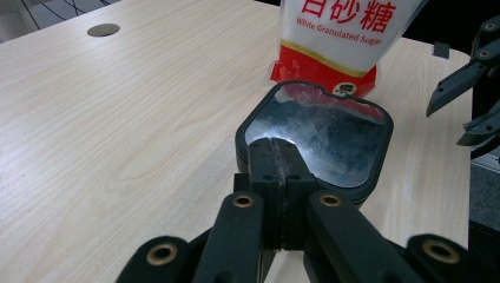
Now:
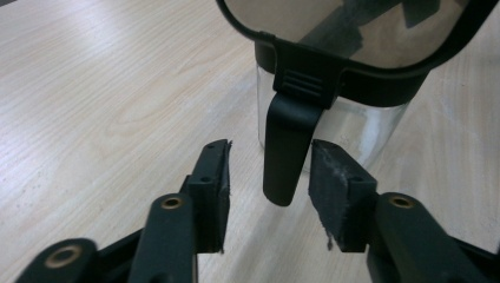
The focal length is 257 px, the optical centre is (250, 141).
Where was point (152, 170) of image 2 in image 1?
[146, 231]
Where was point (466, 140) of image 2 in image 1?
[418, 219]
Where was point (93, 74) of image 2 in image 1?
[96, 125]
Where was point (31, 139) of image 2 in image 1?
[36, 191]
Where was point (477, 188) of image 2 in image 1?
hidden
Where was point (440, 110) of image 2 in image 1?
[401, 187]
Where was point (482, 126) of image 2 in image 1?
[433, 206]
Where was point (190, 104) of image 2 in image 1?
[183, 164]
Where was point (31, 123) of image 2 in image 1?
[36, 173]
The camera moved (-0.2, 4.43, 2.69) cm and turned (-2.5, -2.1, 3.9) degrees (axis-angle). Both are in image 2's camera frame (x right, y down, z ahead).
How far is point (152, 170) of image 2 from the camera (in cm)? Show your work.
In image 1: (146, 231)
Lens distortion: small
Without the rotation = (146, 231) rotated by (2.5, 2.1, -3.9) degrees = (164, 224)
Disparity in y = 224 - 170 = 54 px
Pixels from centre = 224 - 141 = 83 px
Depth = (focal length * move down - pixels from centre * move ahead) / disparity = (257 * 4.43 - 83 * 2.69) / 54 = (1138.51 - 223.27) / 54 = 915.24 / 54 = 16.9 cm
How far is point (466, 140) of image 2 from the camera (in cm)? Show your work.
In image 1: (418, 219)
Lens distortion: small
Without the rotation = (418, 219) rotated by (2.5, 2.1, -3.9) degrees = (434, 197)
Disparity in y = 197 - 140 = 57 px
Pixels from centre = 197 - 141 = 56 px
Depth = (focal length * move down - pixels from centre * move ahead) / disparity = (257 * 4.43 - 56 * 2.69) / 57 = (1138.51 - 150.64) / 57 = 987.87 / 57 = 17.3 cm
